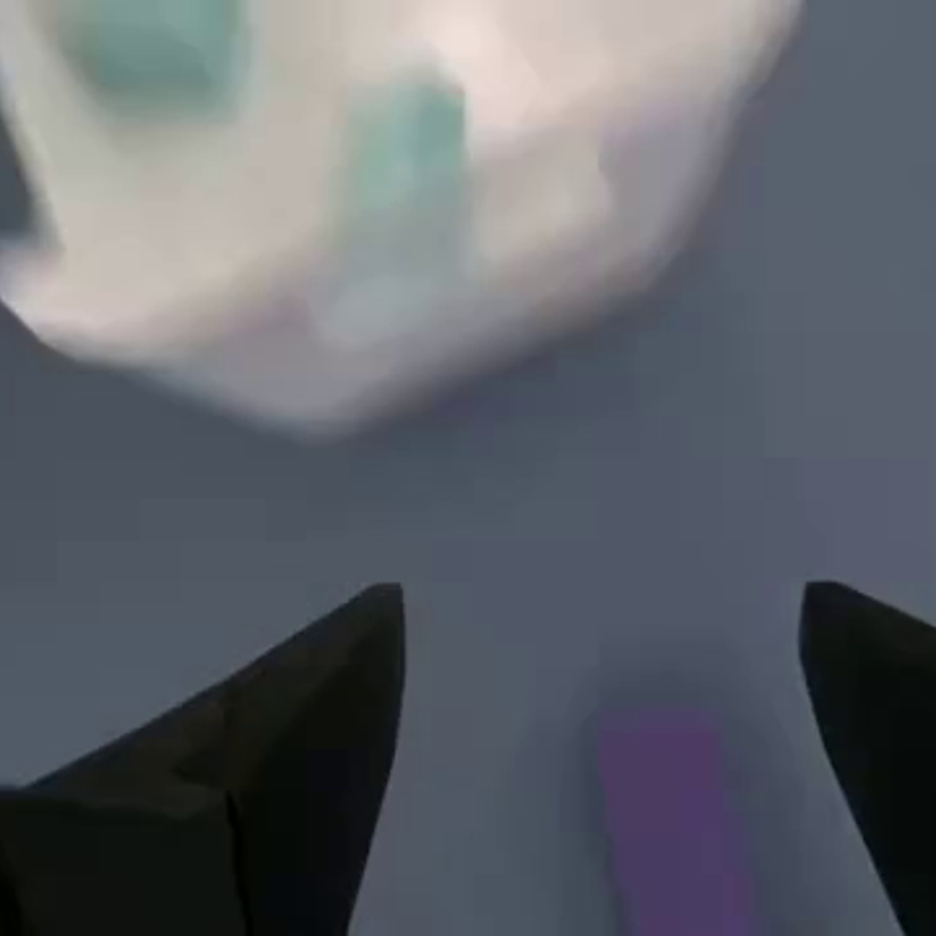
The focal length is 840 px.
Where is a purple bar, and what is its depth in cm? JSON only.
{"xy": [674, 828], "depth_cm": 15.7}
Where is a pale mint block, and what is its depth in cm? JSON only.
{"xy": [154, 50], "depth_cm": 20.2}
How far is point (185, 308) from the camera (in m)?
0.123
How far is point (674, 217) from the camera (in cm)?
19.5
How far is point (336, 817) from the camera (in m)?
0.077
